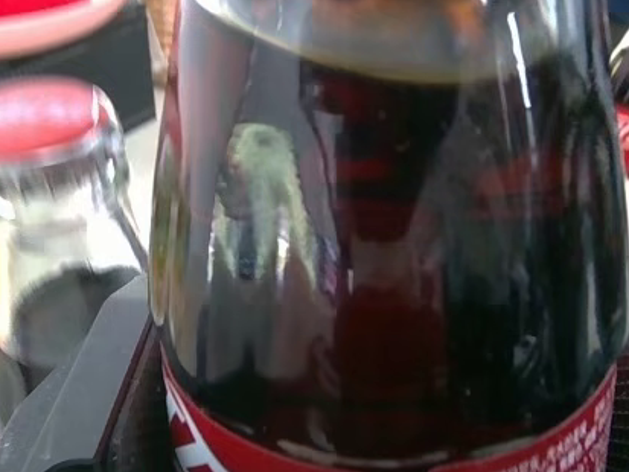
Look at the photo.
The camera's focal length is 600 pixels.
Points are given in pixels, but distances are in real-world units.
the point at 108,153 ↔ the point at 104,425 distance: 60 mm.
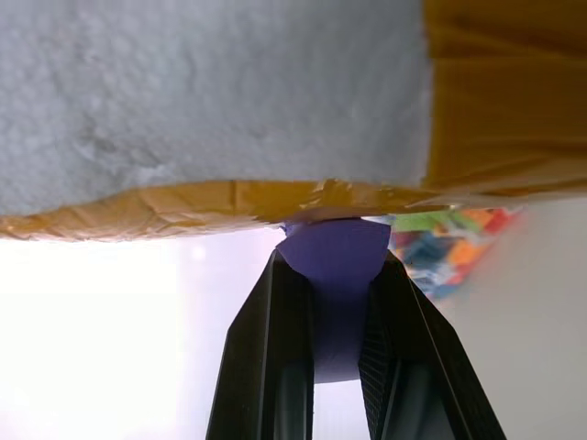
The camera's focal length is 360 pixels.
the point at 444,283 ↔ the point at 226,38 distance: 452 mm.
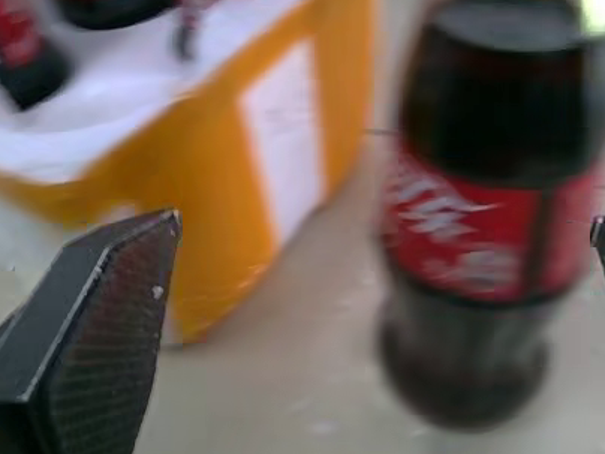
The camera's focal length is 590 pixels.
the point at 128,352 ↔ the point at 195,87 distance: 99 mm.
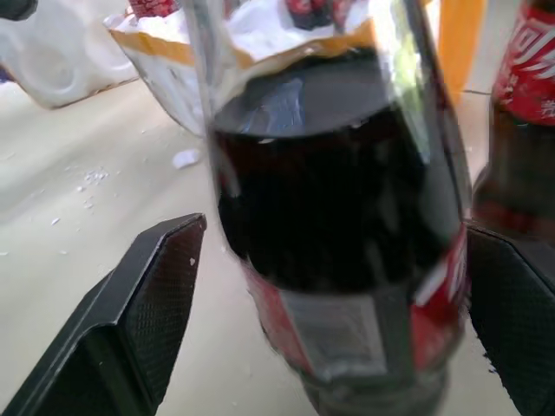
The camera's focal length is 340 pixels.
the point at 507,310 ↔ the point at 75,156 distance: 390 mm.
